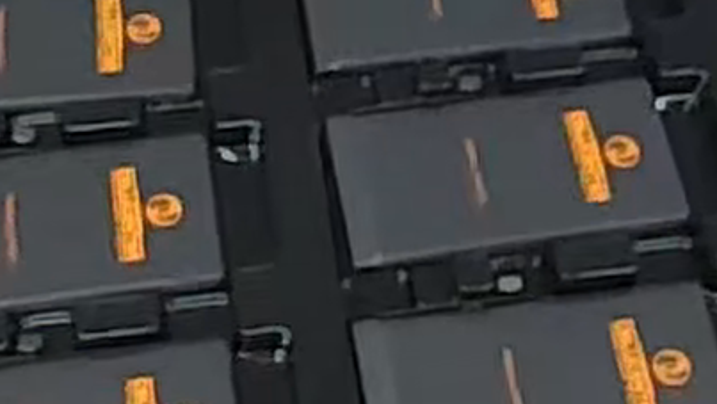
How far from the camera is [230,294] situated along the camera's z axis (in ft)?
1.167

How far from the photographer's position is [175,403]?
0.343 meters

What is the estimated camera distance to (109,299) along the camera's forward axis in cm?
35.4

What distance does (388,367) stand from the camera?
348mm

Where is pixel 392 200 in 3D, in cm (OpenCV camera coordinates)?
(0.9, 0.0, 36.9)

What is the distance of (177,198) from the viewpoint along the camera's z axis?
367 millimetres

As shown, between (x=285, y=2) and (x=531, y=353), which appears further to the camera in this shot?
(x=285, y=2)

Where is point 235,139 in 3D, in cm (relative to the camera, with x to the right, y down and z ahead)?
(-3.3, -1.7, 37.5)

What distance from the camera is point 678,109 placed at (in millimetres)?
386

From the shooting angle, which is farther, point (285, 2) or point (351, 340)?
point (285, 2)

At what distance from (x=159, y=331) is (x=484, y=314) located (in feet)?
0.270

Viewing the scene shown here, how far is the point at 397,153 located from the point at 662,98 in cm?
7.6

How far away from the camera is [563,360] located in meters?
0.351

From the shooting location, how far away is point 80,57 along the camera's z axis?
387 mm

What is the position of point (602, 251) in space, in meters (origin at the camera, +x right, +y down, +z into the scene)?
(0.063, 0.013, 0.366)

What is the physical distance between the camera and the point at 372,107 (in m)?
0.383

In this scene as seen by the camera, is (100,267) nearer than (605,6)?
Yes

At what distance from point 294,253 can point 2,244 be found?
7.6cm

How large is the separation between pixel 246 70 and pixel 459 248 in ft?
0.252

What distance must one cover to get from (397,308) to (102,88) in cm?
10.3

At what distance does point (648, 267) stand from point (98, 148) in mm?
148
